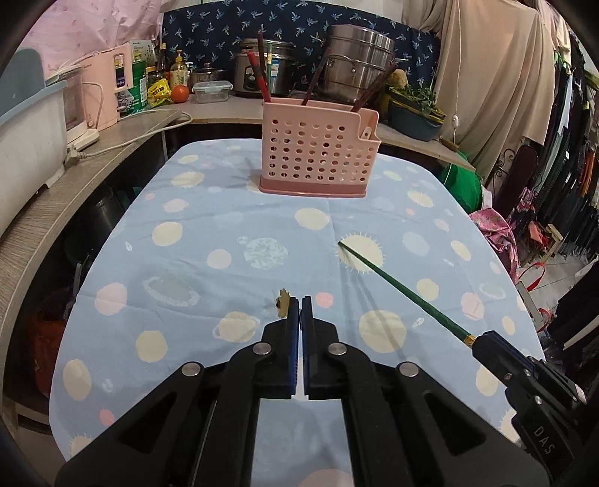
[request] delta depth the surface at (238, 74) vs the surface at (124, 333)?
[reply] about 0.530m
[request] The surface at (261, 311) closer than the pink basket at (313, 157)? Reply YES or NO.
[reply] YES
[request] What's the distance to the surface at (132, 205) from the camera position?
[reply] about 0.306m
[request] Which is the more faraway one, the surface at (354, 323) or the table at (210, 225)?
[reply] the table at (210, 225)
